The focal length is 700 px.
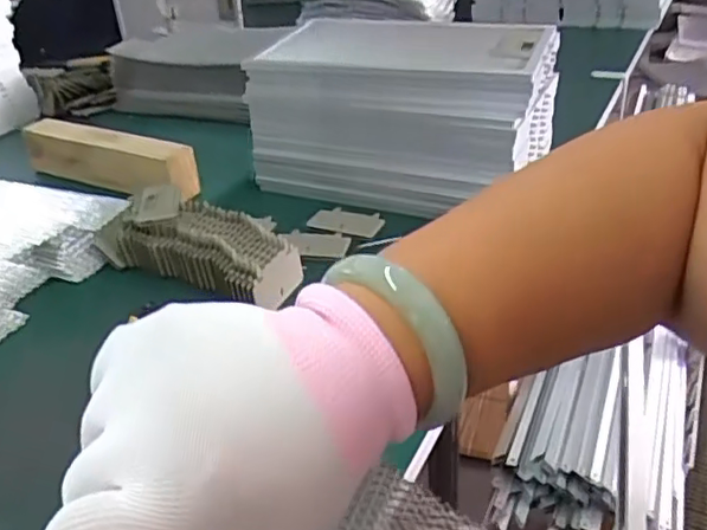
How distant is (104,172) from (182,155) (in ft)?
0.384

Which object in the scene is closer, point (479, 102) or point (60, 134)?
point (479, 102)

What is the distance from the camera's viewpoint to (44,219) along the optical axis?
75.4 cm

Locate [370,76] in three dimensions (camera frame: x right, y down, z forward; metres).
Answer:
(0.018, -0.203, 0.746)

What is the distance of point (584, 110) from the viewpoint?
124.8cm

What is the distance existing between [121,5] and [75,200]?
0.726m

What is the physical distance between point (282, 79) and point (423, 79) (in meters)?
0.172

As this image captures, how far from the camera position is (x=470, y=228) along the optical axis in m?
0.273

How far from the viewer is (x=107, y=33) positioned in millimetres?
1468

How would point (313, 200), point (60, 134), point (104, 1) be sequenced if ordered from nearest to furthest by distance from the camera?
point (313, 200) → point (60, 134) → point (104, 1)

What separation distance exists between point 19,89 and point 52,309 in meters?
0.585

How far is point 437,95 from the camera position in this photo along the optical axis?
2.413ft

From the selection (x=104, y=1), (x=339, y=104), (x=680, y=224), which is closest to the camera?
(x=680, y=224)

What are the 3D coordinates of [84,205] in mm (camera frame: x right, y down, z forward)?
(-293, -65, 768)

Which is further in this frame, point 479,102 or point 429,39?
point 429,39

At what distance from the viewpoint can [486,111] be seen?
71.8 centimetres

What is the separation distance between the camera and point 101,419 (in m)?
0.220

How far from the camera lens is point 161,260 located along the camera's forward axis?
737 millimetres

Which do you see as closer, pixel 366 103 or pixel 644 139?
pixel 644 139

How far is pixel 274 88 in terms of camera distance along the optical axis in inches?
32.10

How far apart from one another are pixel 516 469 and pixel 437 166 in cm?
32.9

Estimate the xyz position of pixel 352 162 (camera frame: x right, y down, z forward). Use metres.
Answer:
(-0.001, -0.121, 0.821)

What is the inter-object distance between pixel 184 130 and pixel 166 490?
1087 mm
